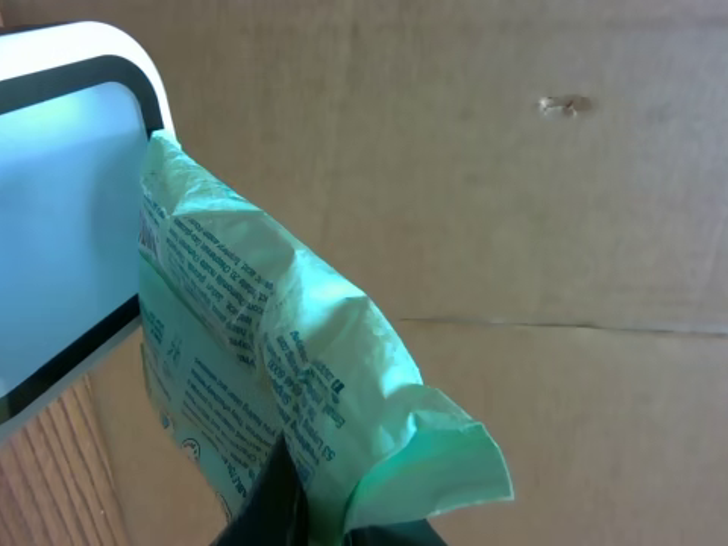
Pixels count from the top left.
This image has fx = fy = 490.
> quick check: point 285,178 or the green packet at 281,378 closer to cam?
the green packet at 281,378
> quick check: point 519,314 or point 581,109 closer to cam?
point 581,109
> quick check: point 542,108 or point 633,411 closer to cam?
point 542,108
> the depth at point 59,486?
approx. 22.2cm
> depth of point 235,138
approx. 20.9cm
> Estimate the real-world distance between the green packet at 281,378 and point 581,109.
approx. 17.2cm
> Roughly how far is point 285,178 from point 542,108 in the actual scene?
approx. 10.8cm
